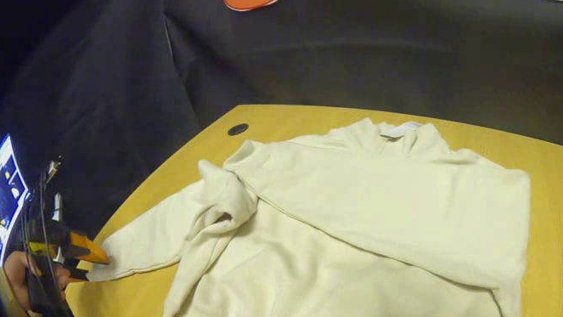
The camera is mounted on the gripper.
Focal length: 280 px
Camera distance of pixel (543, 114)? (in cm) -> It's roughly 35.3 centimeters from the lens.
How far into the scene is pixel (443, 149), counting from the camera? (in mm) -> 411 millimeters, roughly.
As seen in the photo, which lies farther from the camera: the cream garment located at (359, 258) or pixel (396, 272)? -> I think the cream garment located at (359, 258).
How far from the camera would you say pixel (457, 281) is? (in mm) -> Around 205 millimeters.
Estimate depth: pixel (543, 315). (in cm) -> 13.3 centimeters.
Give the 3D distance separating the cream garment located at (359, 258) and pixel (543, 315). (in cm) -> 23.0 centimeters or so.
